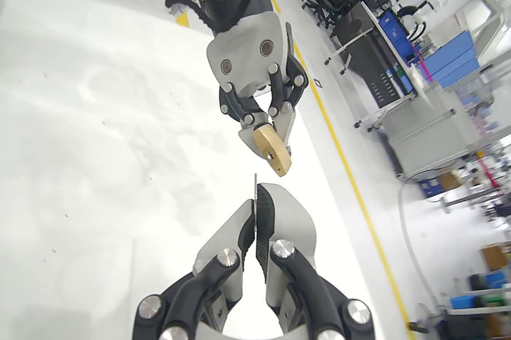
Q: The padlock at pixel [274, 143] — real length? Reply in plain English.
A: The actual length of the padlock at pixel [274, 143] is close to 0.048 meters.
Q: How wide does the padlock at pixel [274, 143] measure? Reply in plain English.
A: A gripper closing on the padlock at pixel [274, 143] needs an opening of about 0.025 meters.
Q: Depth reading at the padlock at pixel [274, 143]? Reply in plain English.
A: Judging by eye, the padlock at pixel [274, 143] is 0.198 meters from the camera.
